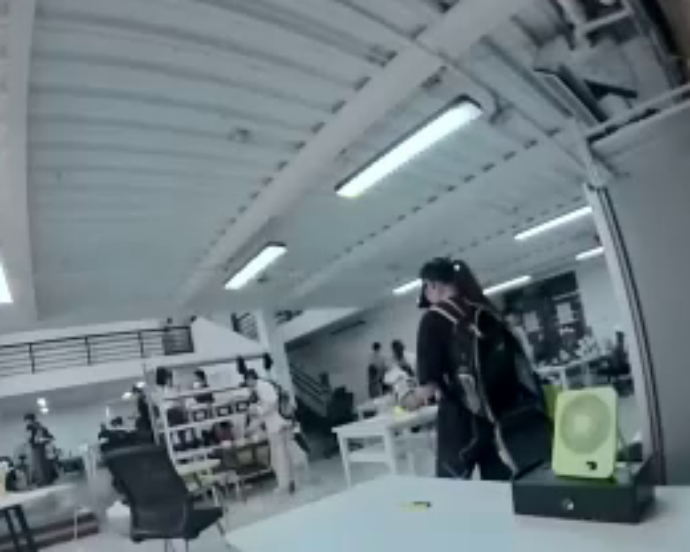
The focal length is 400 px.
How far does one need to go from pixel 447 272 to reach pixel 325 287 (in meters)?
3.29

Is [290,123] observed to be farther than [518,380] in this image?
Yes

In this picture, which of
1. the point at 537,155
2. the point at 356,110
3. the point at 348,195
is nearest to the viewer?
the point at 356,110

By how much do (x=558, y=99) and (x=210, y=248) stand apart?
366.1 cm

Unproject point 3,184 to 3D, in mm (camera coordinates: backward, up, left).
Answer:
(-2317, 782, 2301)

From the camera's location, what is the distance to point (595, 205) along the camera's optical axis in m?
1.21

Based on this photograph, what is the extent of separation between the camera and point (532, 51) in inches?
102.76

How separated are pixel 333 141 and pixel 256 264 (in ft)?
5.75

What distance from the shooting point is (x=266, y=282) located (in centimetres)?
493.9

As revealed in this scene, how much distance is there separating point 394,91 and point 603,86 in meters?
1.22

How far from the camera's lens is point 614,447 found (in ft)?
2.00

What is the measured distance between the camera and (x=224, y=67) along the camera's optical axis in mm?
2225

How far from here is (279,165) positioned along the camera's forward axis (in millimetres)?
3393

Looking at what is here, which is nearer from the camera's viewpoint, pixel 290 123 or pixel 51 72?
pixel 51 72

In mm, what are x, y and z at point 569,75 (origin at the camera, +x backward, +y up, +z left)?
(-2439, 1320, -1403)

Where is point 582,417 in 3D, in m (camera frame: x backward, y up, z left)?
(-0.691, -0.247, -0.463)

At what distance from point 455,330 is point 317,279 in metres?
3.48

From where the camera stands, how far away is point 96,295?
14.514ft

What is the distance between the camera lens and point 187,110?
2.46 m

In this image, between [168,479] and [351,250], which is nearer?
[168,479]

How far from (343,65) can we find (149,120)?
1229 millimetres

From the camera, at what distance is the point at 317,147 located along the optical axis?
3.06 metres

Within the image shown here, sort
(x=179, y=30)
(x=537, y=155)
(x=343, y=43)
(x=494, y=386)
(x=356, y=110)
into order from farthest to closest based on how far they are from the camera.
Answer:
(x=537, y=155) > (x=356, y=110) > (x=343, y=43) > (x=179, y=30) > (x=494, y=386)
